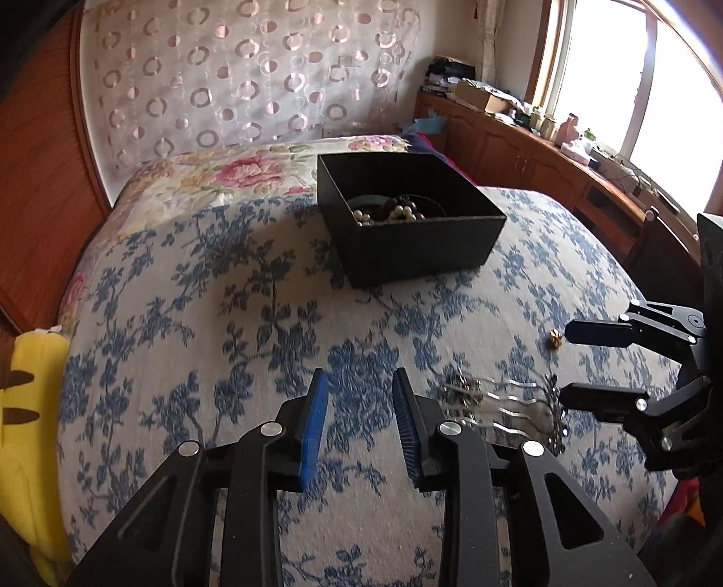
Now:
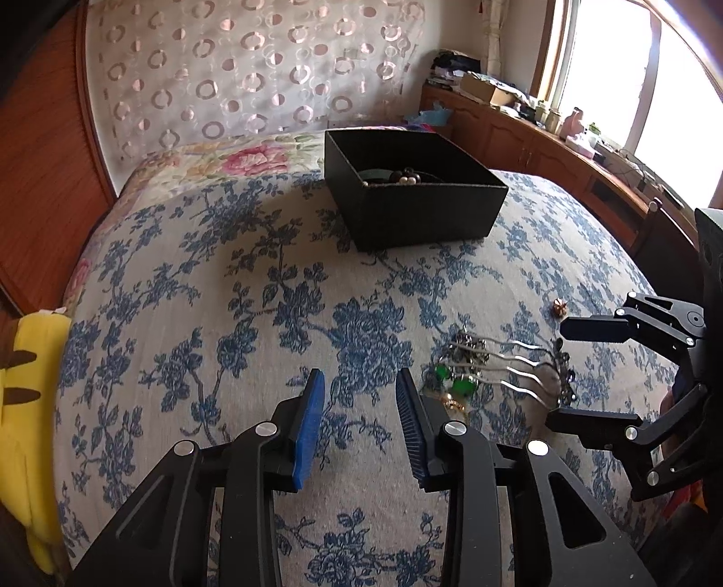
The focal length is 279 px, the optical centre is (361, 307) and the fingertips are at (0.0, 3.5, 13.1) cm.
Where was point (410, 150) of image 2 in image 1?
[405, 173]
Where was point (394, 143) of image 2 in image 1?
[388, 167]
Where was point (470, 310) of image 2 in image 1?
[465, 348]
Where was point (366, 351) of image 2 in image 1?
[361, 396]
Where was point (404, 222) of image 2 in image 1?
[399, 258]
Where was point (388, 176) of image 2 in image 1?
[383, 203]
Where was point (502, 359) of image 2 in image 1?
[495, 400]
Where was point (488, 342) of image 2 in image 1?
[482, 382]
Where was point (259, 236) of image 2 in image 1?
[251, 270]
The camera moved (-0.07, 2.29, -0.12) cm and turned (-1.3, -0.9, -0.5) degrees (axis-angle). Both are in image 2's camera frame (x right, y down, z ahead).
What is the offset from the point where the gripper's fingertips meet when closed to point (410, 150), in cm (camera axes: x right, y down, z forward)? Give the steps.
In image 1: (405, 173)
Lens distortion: too large to triangulate
Depth by eye ≈ 26.3 cm
Right of the camera ≈ 5.3 cm
Down from the camera ≈ -17.0 cm
From the fingertips = (right, down, depth) - fingertips = (5.3, -17.0, 26.3) - (0.0, 3.5, 13.1) = (5.3, -20.5, 13.2) cm
Between the fingers? no
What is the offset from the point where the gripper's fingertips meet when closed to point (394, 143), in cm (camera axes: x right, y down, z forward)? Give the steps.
In image 1: (388, 167)
Lens distortion: too large to triangulate
Depth by eye ≈ 25.4 cm
Right of the camera ≈ 3.5 cm
Down from the camera ≈ -17.1 cm
From the fingertips = (right, down, depth) - fingertips = (3.5, -17.1, 25.4) - (0.0, 3.5, 13.1) = (3.5, -20.6, 12.3) cm
Between the fingers? no
